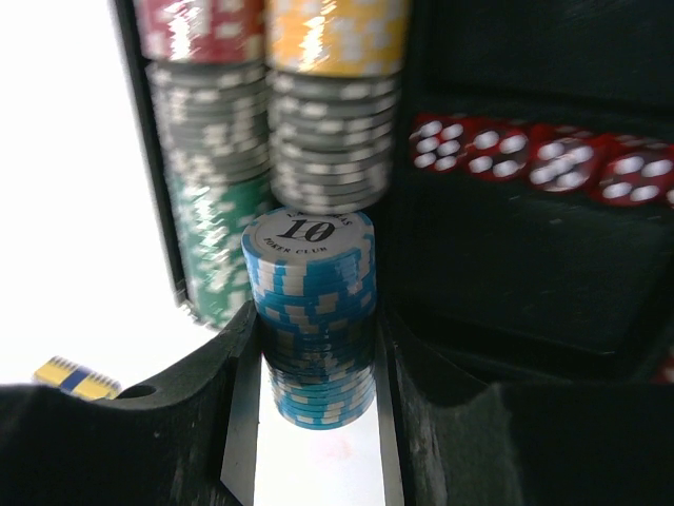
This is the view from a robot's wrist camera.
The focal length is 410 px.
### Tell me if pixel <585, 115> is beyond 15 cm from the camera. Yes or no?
No.

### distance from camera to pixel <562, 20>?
11.8 cm.

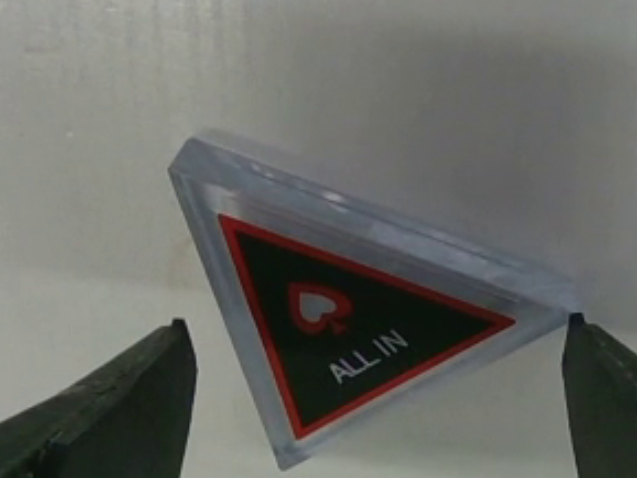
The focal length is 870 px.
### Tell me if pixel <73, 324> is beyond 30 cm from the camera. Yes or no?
No.

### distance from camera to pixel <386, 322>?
15.1 cm.

